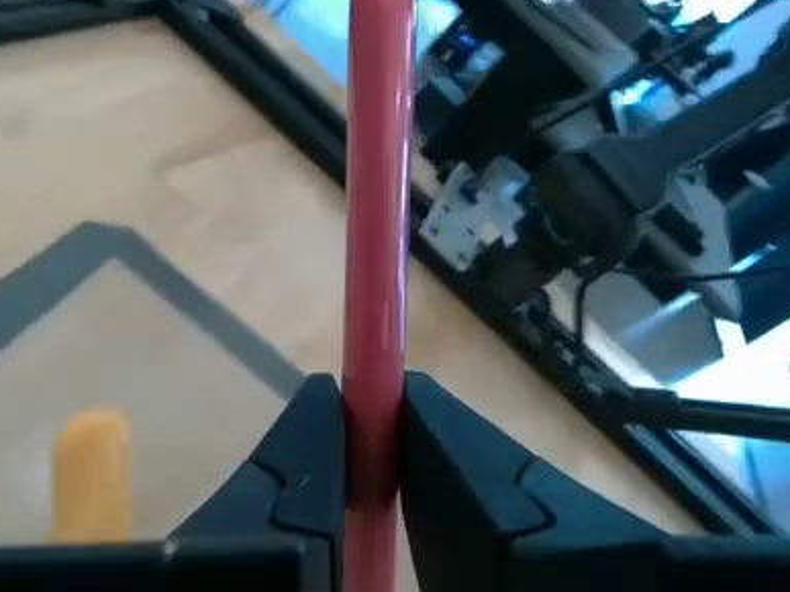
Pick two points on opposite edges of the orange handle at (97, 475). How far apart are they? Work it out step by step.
True size ≈ 1.8 cm
Endpoints: (52, 475), (131, 475)
Size in the image = 131 − 52 = 79 px
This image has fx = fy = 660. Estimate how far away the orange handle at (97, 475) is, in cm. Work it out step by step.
Depth = focal length × true size ÷ size in the image = 660 × 1.8 ÷ 79 = 15.0 cm
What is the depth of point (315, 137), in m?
0.546
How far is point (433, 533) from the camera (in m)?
0.079
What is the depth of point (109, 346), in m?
0.314
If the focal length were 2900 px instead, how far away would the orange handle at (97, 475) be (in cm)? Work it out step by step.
Depth = focal length × true size ÷ size in the image = 2900 × 1.8 ÷ 79 = 66.1 cm
